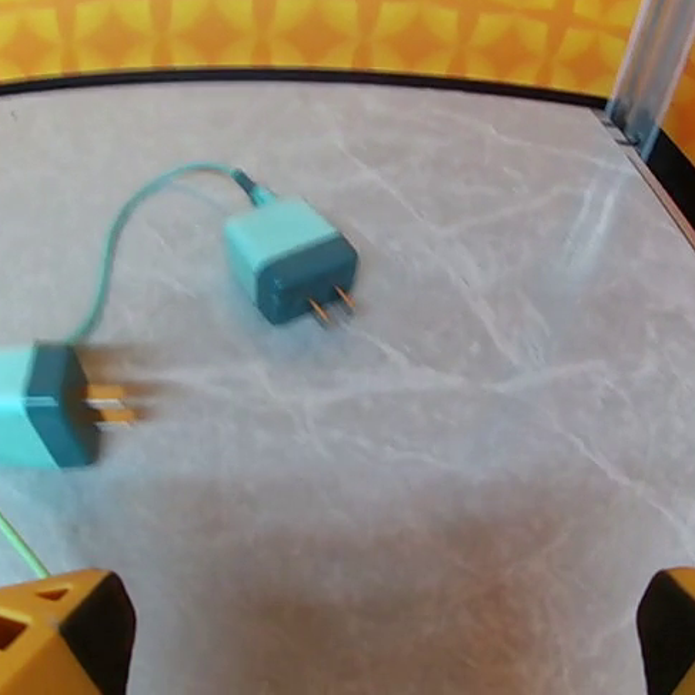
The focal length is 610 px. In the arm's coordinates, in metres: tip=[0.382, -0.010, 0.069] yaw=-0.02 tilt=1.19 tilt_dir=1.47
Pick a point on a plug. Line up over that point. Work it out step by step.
Plug: pixel (293, 263)
Where the gripper would land: (350, 644)
Offset right in the image ≈ -0.025 m
Offset up in the image ≈ 0.124 m
Image right, in the arm's axes = (cos(yaw), sin(yaw)) = (cos(-0.02), sin(-0.02)) = (1.000, -0.020)
Image up, in the arm's axes = (-sin(yaw), cos(yaw)) = (0.020, 1.000)
Move = offset right × image right + offset up × image up = -0.025 × (1.000, -0.020) + 0.124 × (0.020, 1.000) = (-0.023, 0.124) m
Goal = tip + move = (0.382, -0.010) + (-0.023, 0.124) = (0.359, 0.114) m
Distance to move = √((-0.023)² + 0.124²) = 0.126 m
Lined up before moving (within 0.02 m)? 0.126 ≥ 0.02, so no
